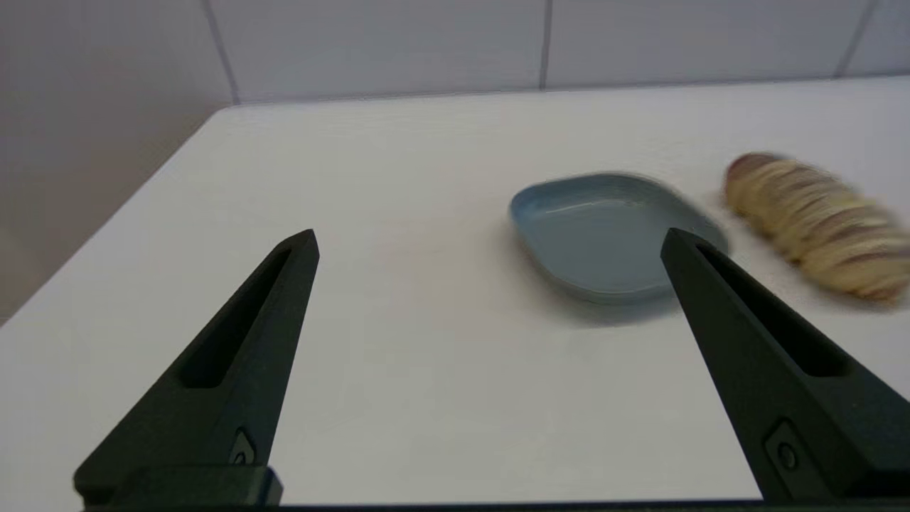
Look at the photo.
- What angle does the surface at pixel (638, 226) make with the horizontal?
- 2 deg.
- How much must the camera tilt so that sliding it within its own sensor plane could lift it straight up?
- 38 deg.
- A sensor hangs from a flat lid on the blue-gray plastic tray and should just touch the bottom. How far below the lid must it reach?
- 2 centimeters.
